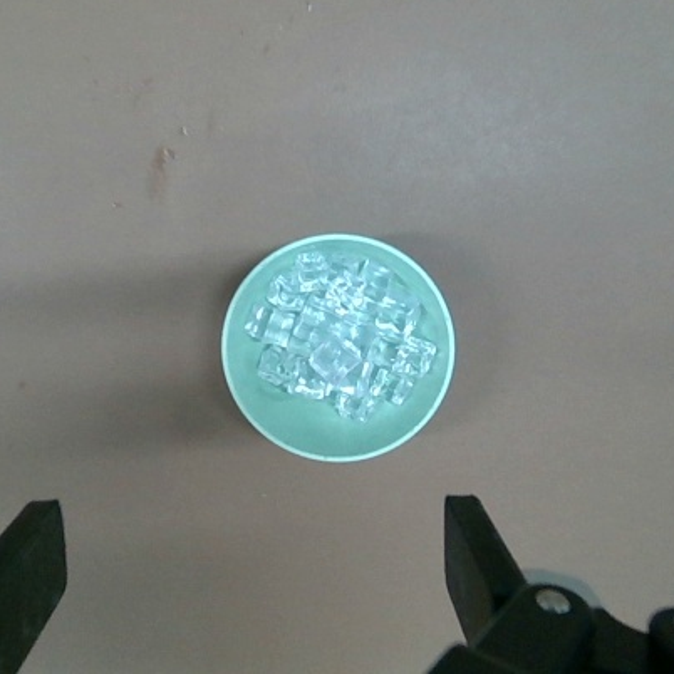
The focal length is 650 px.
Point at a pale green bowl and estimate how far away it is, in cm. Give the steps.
Position in the image: (302, 426)
Edge pixels: (222, 348), (453, 348)
Apparent size = 453 - 222 = 231 px
Actual size ≈ 13.5 cm
Depth = focal length * actual size / apparent size = 650 * 13.5 / 231 = 38.0 cm
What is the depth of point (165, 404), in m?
0.442
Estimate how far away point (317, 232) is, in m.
0.423
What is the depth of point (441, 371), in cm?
38.5
